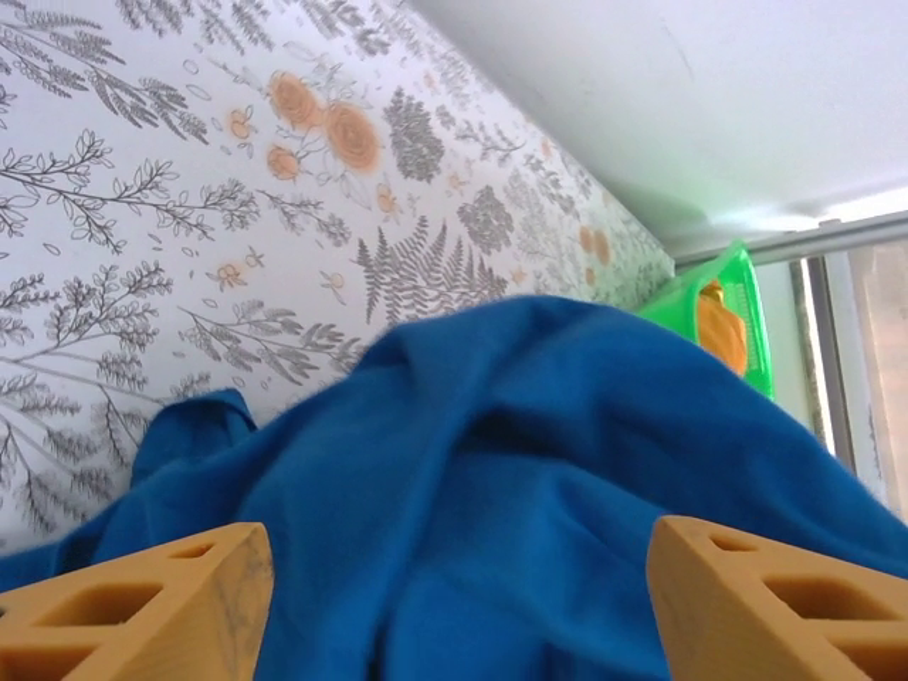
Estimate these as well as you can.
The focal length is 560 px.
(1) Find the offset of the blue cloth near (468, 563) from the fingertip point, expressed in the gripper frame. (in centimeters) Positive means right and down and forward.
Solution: [0.3, 3.3, 2.8]
